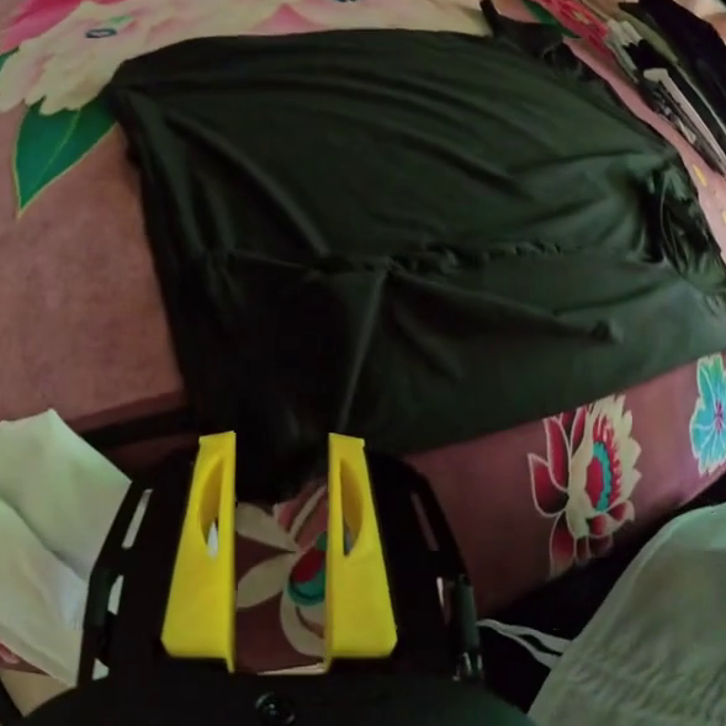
[request] Is it more than 10cm from the camera to the point at (558,514)? (yes/no)
[reply] yes
[request] I need to know which is nearer the camera, the point at (61,464) or the point at (97,183). Answer in a sentence.
[reply] In this photo, of the point at (61,464) and the point at (97,183), the one closer to the camera is the point at (61,464).
[request] Quick one: depth of the point at (542,280)? Tell me briefly.
[reply] The point at (542,280) sits 24.8cm from the camera.
[request] what is distance of the point at (393,187) to the camera
Answer in a sentence.
[reply] The range from the camera to the point at (393,187) is 23.4cm.
[request] How much is the distance from the point at (558,514) to the point at (393,187)? Answer in a sentence.
[reply] As the crow flies, the point at (558,514) to the point at (393,187) is 25.7cm.
[request] What's the depth of the point at (370,269) in this frame? Answer in a sentence.
[reply] In this image, the depth of the point at (370,269) is roughly 21.6cm.
[request] Estimate how far from the lens the point at (179,363) is. Answer in a sentence.
[reply] Seen from the camera, the point at (179,363) lies at a depth of 18.2cm.
[request] Compute the norm of the vector from the point at (61,464) to the point at (370,269). Answer in a sentence.
[reply] distance from the point at (61,464) to the point at (370,269) is roughly 21.3cm
